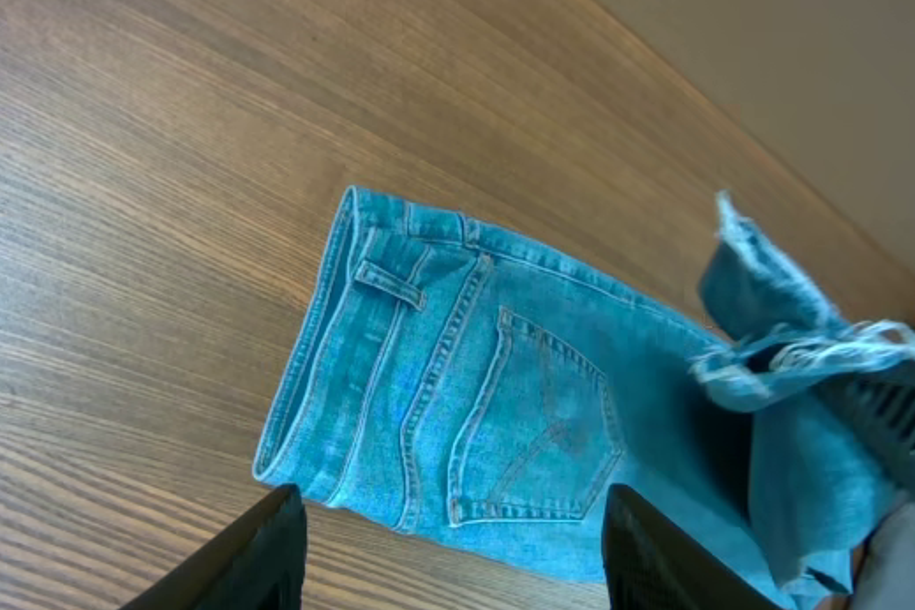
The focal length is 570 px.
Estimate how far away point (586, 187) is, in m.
0.479
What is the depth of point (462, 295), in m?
0.384
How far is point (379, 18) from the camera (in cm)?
40.9
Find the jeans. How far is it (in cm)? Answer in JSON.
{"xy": [490, 390], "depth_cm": 37.7}
